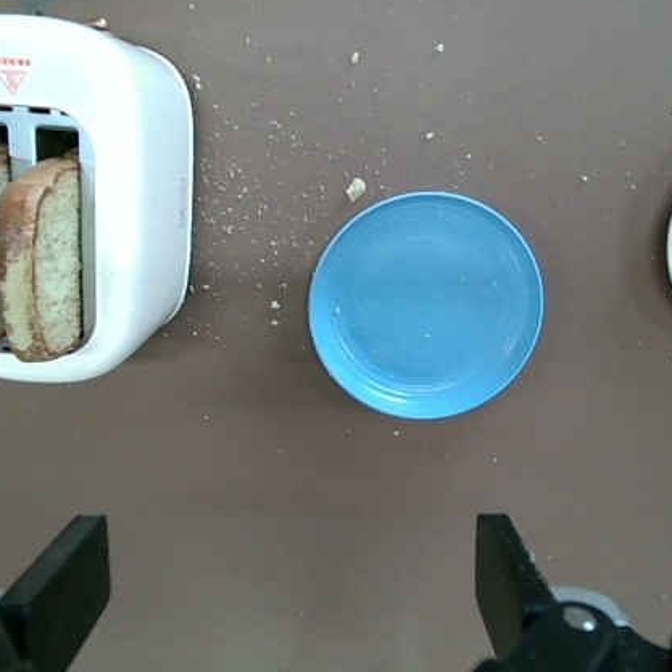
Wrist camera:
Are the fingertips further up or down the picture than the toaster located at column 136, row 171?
Down.
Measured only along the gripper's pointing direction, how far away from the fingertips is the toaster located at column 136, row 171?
0.223m.
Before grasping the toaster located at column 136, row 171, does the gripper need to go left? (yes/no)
Yes.
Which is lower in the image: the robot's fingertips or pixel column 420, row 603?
Pixel column 420, row 603.
